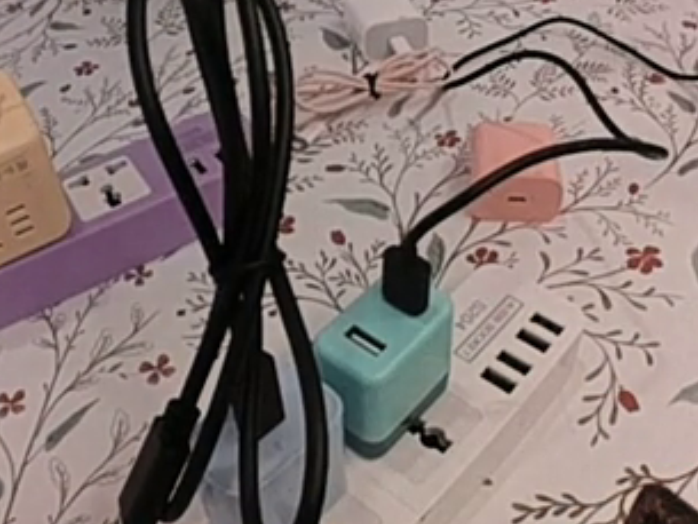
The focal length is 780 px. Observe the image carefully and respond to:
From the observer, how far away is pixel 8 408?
292mm

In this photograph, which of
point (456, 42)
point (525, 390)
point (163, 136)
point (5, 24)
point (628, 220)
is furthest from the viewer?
point (5, 24)

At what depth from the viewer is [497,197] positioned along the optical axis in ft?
1.14

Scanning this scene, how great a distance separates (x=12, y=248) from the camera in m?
0.30

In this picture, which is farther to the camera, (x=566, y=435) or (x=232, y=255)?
(x=566, y=435)

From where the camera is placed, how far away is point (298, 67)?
45.7cm

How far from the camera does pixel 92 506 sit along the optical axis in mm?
263

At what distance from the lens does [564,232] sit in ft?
1.16

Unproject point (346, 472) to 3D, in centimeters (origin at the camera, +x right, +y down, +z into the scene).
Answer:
(0.0, 6.6, 24.0)

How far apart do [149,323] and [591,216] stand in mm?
207

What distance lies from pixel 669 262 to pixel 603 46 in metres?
0.19

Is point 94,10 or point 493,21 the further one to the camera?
point 94,10

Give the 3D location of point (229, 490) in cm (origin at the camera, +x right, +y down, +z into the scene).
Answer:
(-3.1, 6.1, 20.1)

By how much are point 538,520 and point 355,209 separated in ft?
0.57

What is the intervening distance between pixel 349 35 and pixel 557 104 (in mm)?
143

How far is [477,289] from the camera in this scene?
11.44 inches

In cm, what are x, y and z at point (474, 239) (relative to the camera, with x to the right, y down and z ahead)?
(5.7, -1.0, 35.2)

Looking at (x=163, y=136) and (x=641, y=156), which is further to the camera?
(x=641, y=156)

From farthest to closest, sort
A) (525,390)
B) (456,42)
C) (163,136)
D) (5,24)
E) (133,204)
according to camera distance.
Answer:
(5,24), (456,42), (133,204), (525,390), (163,136)

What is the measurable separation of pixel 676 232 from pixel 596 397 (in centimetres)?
10.4

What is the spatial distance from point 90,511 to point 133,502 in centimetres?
10.1

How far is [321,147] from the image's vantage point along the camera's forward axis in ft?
1.32

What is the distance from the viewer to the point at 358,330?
0.22 metres
